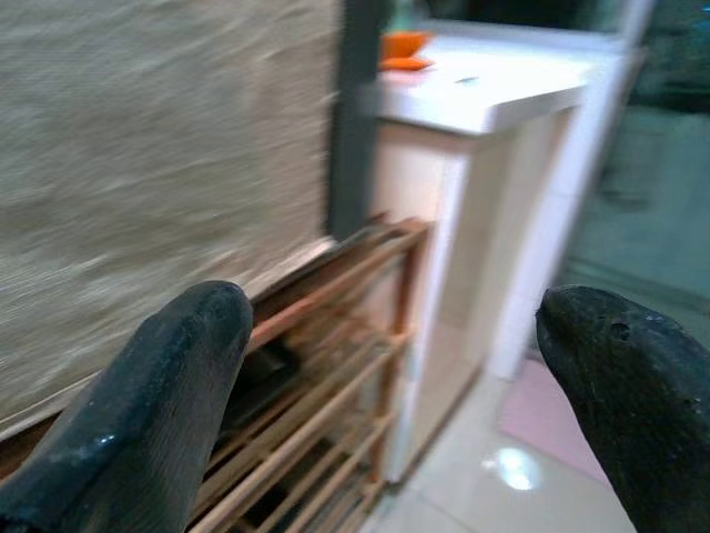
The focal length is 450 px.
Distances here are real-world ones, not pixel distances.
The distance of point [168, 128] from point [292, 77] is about 10.7 cm.
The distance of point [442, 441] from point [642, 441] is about 103.3 cm.
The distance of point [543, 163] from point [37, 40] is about 90.7 cm.
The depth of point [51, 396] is 24.1 cm.
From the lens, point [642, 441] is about 6.9 cm away.
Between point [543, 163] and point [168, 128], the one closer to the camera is point [168, 128].
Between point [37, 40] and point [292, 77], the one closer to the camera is point [37, 40].
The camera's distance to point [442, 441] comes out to 101.6 cm.
